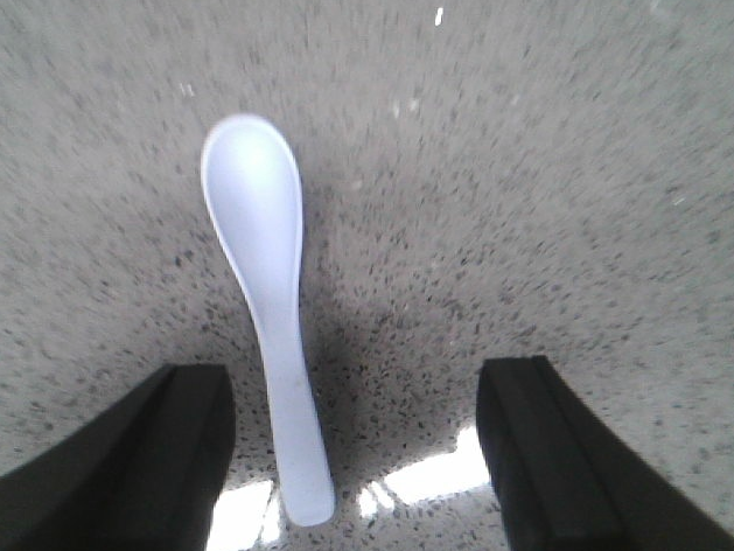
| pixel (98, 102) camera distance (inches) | 9 |
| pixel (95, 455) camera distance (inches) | 3 |
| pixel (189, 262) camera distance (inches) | 9 |
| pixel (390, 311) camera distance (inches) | 9 |
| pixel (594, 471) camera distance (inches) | 3 |
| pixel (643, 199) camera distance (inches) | 10 |
